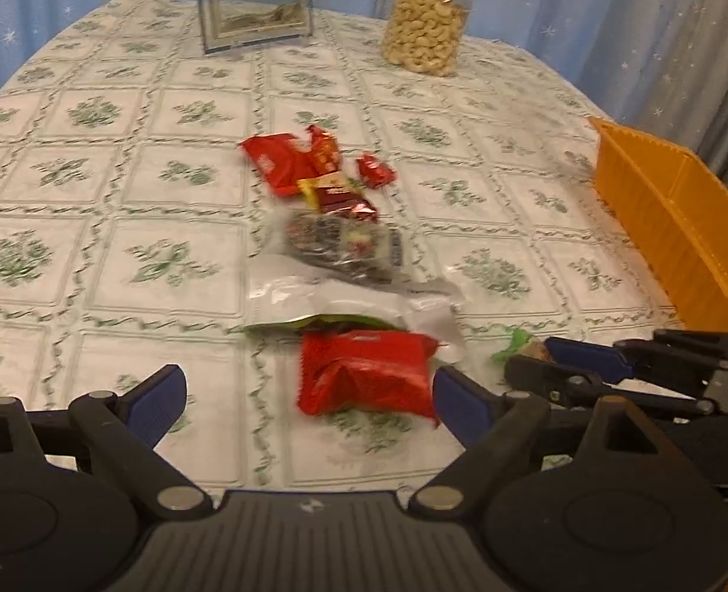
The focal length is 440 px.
Is it more than 98 mm from the camera to the red packet located at (367, 372)? Reply YES or NO.

YES.

Is the spot at (673, 374) more in the foreground than the spot at (411, 44)? Reply YES or NO.

YES.

For this image, is the spot at (40, 563) less than 90 mm away from the camera? Reply YES or NO.

YES.

i need the depth for the spot at (107, 271)

The spot at (107, 271) sits about 216 mm away.

How far into the scene is the spot at (227, 131), counting from the camera?

The depth is 327 mm.

